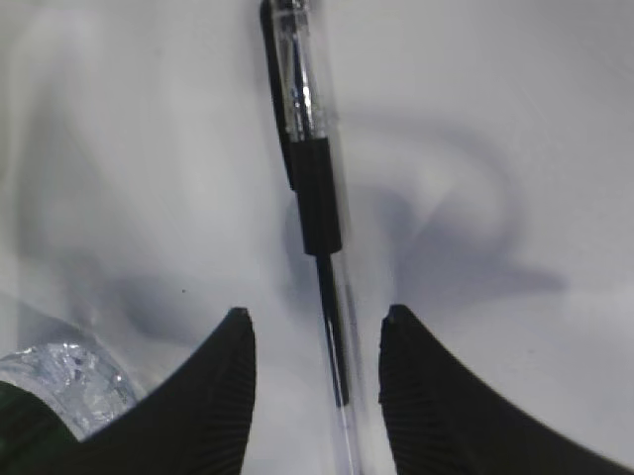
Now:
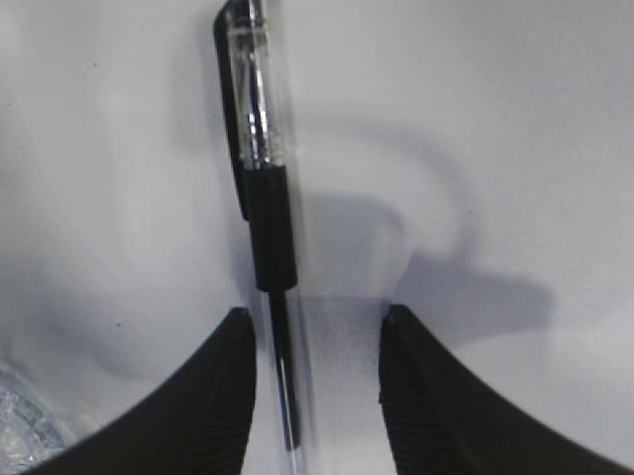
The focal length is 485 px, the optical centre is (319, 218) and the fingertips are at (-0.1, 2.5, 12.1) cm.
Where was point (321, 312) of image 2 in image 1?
[366, 276]
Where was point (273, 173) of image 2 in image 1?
[317, 144]
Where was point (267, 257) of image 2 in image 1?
[313, 223]
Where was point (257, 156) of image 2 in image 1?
[301, 129]
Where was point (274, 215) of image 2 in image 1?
[319, 183]
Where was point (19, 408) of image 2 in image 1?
[99, 367]
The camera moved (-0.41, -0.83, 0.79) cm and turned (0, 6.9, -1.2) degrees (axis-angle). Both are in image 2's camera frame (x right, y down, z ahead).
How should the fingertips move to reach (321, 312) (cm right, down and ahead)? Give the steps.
Same point in image 1: (366, 276)
Lens distortion: small
Corrected for the turn = (366, 276) rotated by (0, -6.9, 1.2) degrees = (306, 276)
Shift in y = 276 - 312 = -36 px
Pixels from centre = 276 - 218 = 58 px
Depth = (focal length · move down - pixels from centre · move ahead) / shift = (485 · (-0.83) - 58 · 0.79) / (-36) = (-402.55 - 45.82) / (-36) = -448.37 / (-36) = 12.5 cm
Right of the camera = (x - centre x) · depth / focal length = (321 - 319) · 12.5 / 485 = 0.1 cm
Down from the camera = (y - centre y) · depth / focal length = (312 - 218) · 12.5 / 485 = 2.4 cm
From the fingertips = (right, down, depth) - fingertips = (0.1, 2.4, 12.5) - (-0.1, 2.5, 12.1) = (0.2, -0.1, 0.4) cm
Is that point where the fingertips would close? yes
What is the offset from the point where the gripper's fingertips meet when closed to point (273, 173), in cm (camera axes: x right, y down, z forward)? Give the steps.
Same point in image 1: (317, 144)
Lens distortion: small
Corrected for the turn = (317, 144) rotated by (0, -6.9, 1.2) degrees = (260, 143)
Shift in y = 143 - 173 = -30 px
Pixels from centre = 143 - 218 = -75 px
Depth = (focal length · move down - pixels from centre · move ahead) / shift = (485 · (-0.83) - (-75) · 0.79) / (-30) = (-402.55 - (-59.25)) / (-30) = -343.3 / (-30) = 11.4 cm
Right of the camera = (x - centre x) · depth / focal length = (273 - 319) · 11.4 / 485 = -1.1 cm
Down from the camera = (y - centre y) · depth / focal length = (173 - 218) · 11.4 / 485 = -1.1 cm
From the fingertips = (right, down, depth) - fingertips = (-1.1, -1.1, 11.4) - (-0.1, 2.5, 12.1) = (-1.0, -3.6, -0.7) cm
Is that point where the fingertips would close? no
